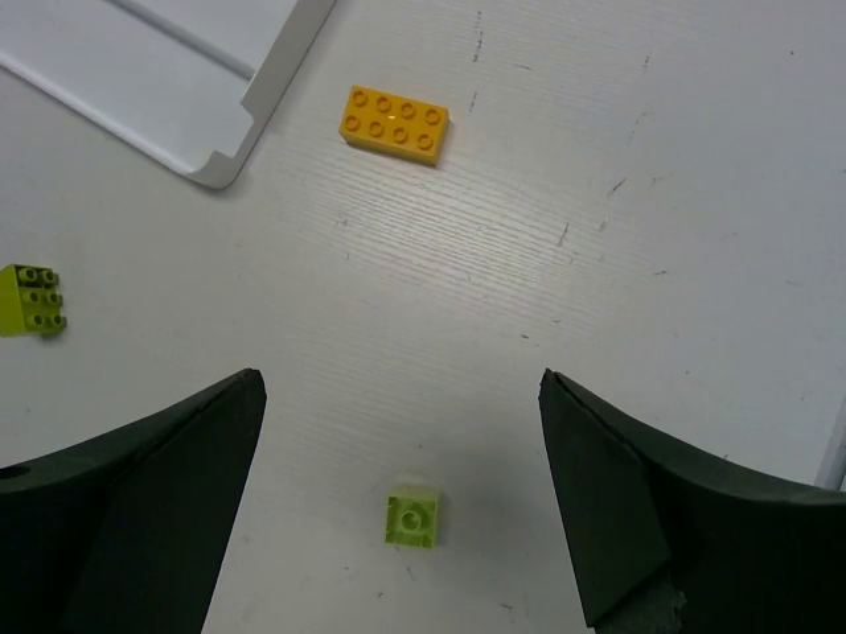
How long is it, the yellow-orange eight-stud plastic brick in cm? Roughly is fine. 6
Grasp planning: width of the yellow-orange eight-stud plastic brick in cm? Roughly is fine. 4
